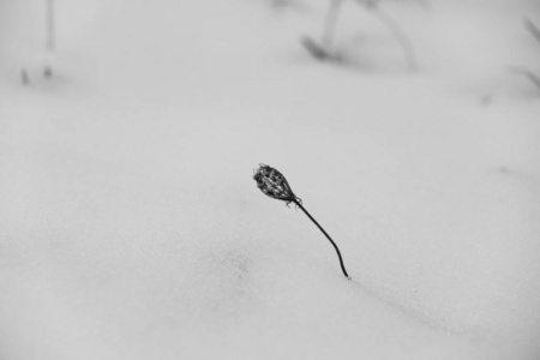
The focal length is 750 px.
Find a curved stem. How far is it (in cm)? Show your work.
Position in the image: (327, 238)
Edges: (297, 201), (351, 279)
Size in the image = sqrt((351 - 297)**2 + (279 - 201)**2) = 95 px
Physical size ~ 8.5 cm
Depth = focal length * physical size / size in the image = 750 * 8.5 / 95 = 67.1 cm
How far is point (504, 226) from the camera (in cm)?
76.1
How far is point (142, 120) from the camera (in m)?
0.852
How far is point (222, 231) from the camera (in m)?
0.721
